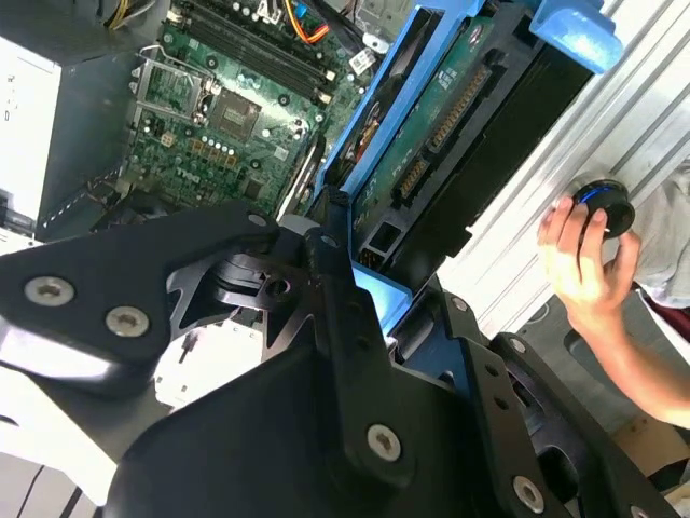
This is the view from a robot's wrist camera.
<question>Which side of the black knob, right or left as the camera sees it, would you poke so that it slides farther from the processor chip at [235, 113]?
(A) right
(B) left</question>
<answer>(B)</answer>
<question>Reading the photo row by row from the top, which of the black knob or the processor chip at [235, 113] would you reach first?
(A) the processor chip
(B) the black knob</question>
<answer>(A)</answer>
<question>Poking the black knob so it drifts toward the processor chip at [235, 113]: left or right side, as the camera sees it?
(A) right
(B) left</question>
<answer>(A)</answer>
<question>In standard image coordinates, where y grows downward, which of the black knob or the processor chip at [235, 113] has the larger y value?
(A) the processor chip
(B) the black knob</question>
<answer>(B)</answer>
